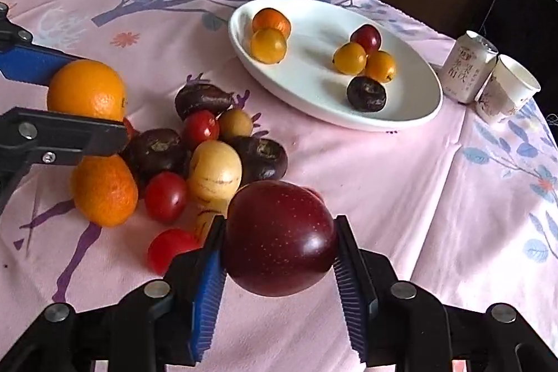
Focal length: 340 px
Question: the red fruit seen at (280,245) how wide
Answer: 3.5 cm.

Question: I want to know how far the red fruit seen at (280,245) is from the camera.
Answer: 9.7 cm.

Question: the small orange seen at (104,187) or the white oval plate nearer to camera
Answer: The small orange.

